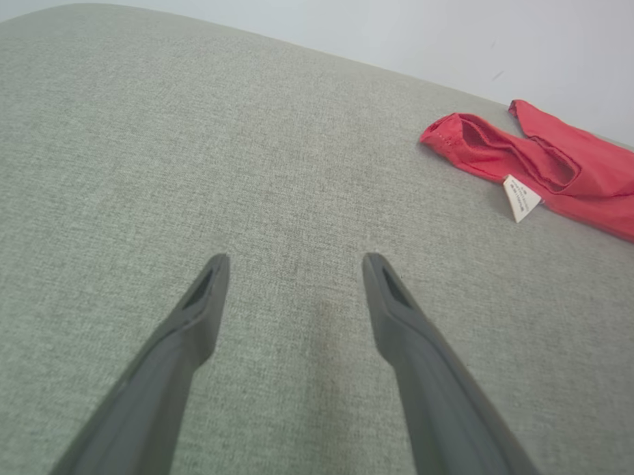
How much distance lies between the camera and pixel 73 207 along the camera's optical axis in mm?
141

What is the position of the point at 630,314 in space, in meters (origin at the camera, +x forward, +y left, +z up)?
(0.181, -0.170, -0.042)

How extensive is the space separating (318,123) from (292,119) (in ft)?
0.059

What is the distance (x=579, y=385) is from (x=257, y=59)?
1.033ft

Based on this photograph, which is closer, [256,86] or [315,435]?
[315,435]

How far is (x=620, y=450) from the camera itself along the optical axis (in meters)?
0.135

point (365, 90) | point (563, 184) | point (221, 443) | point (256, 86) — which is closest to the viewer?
point (221, 443)

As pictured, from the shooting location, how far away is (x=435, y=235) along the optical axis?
18.2 cm

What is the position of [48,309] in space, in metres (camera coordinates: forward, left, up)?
(0.114, 0.101, -0.027)

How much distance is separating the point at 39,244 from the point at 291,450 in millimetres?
129

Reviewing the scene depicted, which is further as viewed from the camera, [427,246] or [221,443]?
[427,246]

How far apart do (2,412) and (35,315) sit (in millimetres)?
34

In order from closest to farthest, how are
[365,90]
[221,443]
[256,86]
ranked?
[221,443] < [256,86] < [365,90]

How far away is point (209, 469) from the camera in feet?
0.326

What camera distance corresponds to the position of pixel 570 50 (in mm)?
534

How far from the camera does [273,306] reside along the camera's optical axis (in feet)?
0.444

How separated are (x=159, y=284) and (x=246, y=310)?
3.7cm

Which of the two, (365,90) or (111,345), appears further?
(365,90)

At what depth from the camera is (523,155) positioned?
0.224 meters

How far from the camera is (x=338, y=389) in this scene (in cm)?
12.3

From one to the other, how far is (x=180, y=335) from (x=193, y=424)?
5.2cm

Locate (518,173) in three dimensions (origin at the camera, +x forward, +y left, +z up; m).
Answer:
(0.227, -0.133, 0.042)

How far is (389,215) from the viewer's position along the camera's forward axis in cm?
18.3
